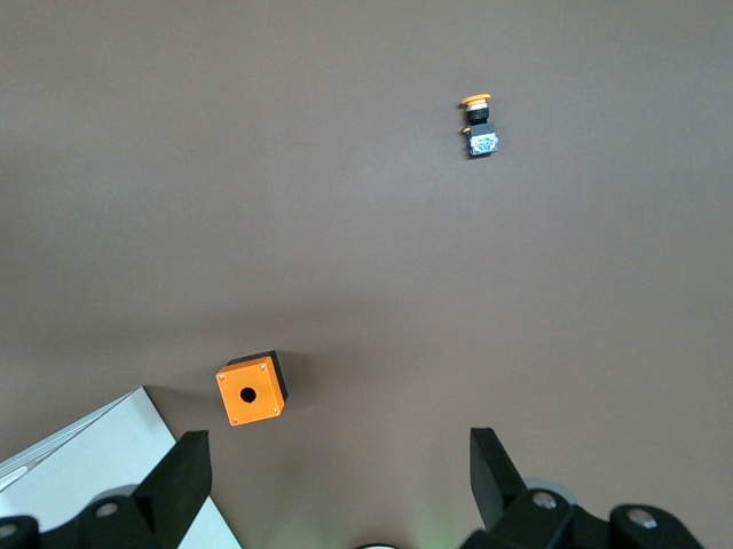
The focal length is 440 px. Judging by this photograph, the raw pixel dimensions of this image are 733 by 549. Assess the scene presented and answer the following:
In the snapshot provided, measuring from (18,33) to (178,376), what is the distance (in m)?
0.527

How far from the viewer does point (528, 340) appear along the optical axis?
2.160 ft

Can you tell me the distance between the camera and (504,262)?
0.643 m

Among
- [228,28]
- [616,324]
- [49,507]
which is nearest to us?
[49,507]

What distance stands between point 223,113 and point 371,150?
214 millimetres

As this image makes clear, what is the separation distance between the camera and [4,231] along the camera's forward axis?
2.106ft

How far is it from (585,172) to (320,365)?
0.476m

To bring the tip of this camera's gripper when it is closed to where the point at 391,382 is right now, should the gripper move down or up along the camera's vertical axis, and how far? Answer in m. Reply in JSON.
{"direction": "down", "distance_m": 0.101}

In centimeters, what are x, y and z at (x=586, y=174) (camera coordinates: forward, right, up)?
(62.6, 31.0, 14.5)

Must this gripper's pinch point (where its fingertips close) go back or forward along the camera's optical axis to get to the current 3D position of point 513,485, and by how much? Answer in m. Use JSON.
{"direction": "back", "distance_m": 0.050}

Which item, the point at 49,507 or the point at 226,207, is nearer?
the point at 49,507

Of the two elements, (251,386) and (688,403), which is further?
(688,403)

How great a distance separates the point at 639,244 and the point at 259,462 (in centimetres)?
65.8

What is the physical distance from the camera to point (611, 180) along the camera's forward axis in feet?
2.057

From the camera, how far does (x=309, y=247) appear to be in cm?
64.3

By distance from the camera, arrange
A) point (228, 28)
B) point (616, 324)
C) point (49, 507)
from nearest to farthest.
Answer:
point (49, 507) → point (228, 28) → point (616, 324)

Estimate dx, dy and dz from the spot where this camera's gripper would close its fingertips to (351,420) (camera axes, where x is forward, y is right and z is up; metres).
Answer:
(0.513, -0.017, -0.161)

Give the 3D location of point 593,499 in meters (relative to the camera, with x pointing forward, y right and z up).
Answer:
(0.691, 0.354, -0.352)

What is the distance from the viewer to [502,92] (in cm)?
61.3

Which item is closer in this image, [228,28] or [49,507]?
[49,507]

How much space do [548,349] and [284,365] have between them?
1.296 ft

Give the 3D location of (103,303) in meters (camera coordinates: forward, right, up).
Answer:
(0.655, -0.396, -0.041)

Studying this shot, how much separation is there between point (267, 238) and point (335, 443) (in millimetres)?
329

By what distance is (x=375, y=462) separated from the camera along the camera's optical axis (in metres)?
0.685

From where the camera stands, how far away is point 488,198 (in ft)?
2.074

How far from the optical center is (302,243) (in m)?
0.642

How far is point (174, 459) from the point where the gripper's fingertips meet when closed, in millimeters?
59
